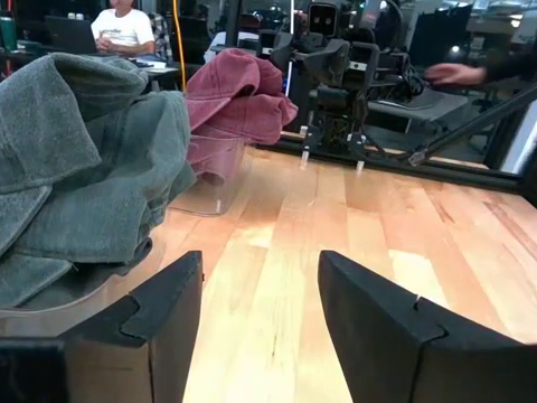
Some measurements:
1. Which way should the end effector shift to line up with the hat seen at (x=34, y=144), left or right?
Left
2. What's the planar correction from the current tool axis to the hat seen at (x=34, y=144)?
Left: 4.4 in and up: 0.8 in
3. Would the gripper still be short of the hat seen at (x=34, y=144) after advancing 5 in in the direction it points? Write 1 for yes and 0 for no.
0
